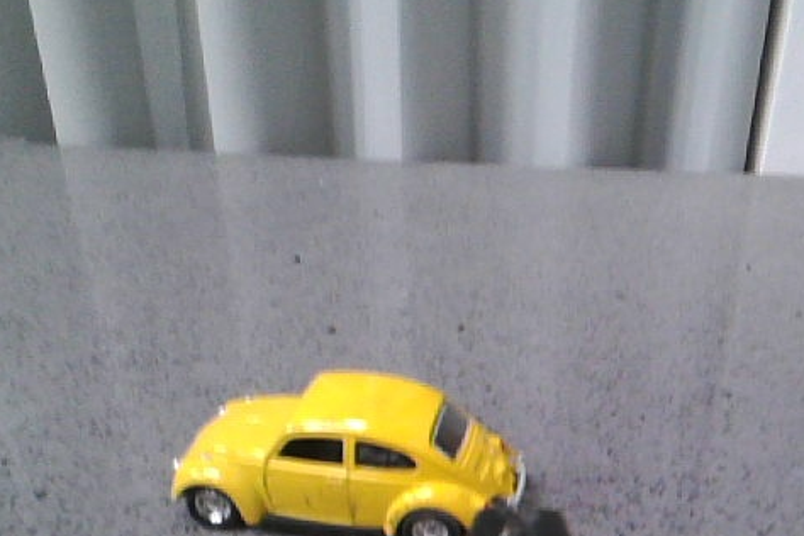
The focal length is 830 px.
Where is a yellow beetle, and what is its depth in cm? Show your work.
Position in the image: (370, 450)
Edge pixels: (195, 437), (525, 479)
Apparent size = √((525 - 195)² + (479 - 437)²) = 333 px
True size ≈ 10.6 cm
Distance = focal length · true size / apparent size = 830 · 10.6 / 333 = 26.4 cm
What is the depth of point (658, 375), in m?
0.36
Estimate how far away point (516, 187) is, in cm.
60.5
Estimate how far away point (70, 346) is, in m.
0.36
